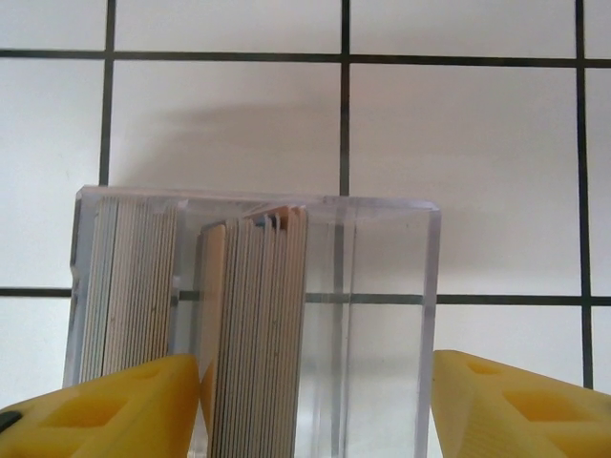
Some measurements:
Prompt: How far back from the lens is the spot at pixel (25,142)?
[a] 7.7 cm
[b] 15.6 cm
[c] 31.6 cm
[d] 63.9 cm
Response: [b]

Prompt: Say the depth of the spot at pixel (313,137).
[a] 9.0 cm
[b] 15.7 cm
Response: [b]

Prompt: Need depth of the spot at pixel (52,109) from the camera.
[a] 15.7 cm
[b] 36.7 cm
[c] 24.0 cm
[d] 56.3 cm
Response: [a]

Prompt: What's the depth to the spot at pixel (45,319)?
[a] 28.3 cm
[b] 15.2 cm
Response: [b]

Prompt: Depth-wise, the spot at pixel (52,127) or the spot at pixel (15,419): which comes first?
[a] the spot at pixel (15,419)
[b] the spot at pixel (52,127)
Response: [a]

